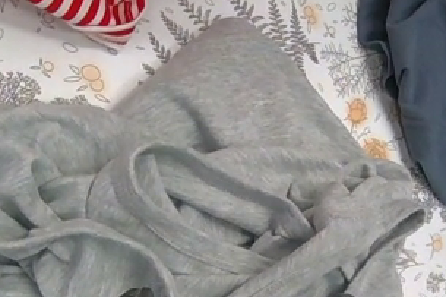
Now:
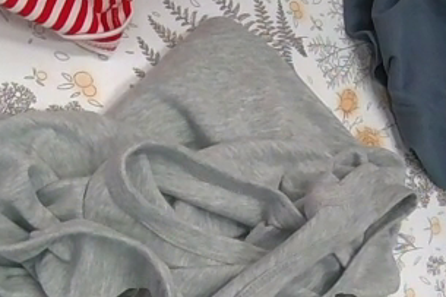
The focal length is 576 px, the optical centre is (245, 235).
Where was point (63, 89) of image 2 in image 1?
[70, 82]
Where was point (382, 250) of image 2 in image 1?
[386, 265]
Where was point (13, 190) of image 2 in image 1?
[15, 185]
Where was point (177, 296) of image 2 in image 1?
out of view
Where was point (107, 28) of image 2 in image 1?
[119, 21]
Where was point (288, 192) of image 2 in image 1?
[297, 201]
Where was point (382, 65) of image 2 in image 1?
[393, 76]
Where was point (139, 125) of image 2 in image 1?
[147, 123]
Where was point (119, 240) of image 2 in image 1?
[123, 243]
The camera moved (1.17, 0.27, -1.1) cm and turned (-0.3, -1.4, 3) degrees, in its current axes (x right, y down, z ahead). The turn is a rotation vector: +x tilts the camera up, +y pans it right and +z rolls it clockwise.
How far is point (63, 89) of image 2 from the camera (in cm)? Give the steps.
Match in image 1: (70, 82)
Lens distortion: small
With the camera's turn undone = (70, 82) rotated by (0.3, 1.4, -3) degrees = (77, 89)
Disparity in x = 77 - 63 = 14 px
Pixels from centre = 77 - 245 = -168 px
Depth = (focal length * move right - pixels from centre * move ahead) / disparity = (576 * 1.17 - (-168) * (-1.1)) / 14 = (673.92 - 184.8) / 14 = 489.12 / 14 = 34.9 cm
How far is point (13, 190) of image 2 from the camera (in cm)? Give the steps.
Match in image 1: (15, 185)
Lens distortion: small
With the camera's turn undone = (15, 185) rotated by (0.3, 1.4, -3) degrees = (29, 194)
Disparity in x = 29 - 13 = 16 px
Pixels from centre = 29 - 245 = -216 px
Depth = (focal length * move right - pixels from centre * move ahead) / disparity = (576 * 1.17 - (-216) * (-1.1)) / 16 = (673.92 - 237.6) / 16 = 436.32 / 16 = 27.3 cm
